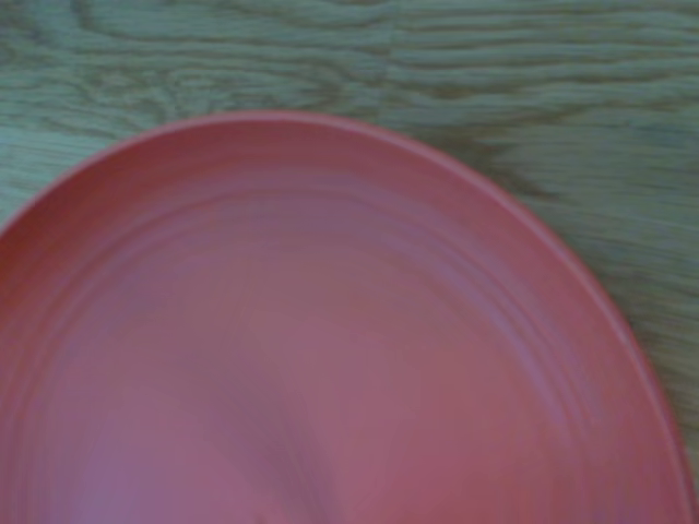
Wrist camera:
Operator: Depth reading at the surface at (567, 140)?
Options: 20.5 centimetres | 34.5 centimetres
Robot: 20.5 centimetres
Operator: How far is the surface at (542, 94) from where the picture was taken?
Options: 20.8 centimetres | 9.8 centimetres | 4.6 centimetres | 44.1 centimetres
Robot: 20.8 centimetres
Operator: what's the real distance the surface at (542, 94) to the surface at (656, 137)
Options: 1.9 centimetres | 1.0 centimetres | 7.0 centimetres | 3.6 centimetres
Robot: 3.6 centimetres
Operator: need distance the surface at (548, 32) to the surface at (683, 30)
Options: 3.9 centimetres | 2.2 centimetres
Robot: 3.9 centimetres
